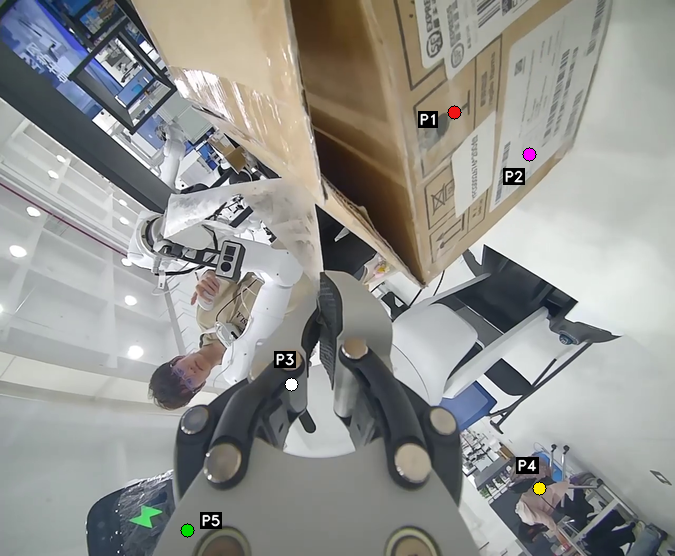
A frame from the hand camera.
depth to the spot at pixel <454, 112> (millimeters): 94
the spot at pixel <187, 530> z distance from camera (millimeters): 45
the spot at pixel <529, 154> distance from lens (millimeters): 147
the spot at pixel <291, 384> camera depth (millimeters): 77
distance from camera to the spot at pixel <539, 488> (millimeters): 2265
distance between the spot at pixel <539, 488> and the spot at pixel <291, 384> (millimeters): 3646
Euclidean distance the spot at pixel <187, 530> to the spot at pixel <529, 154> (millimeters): 219
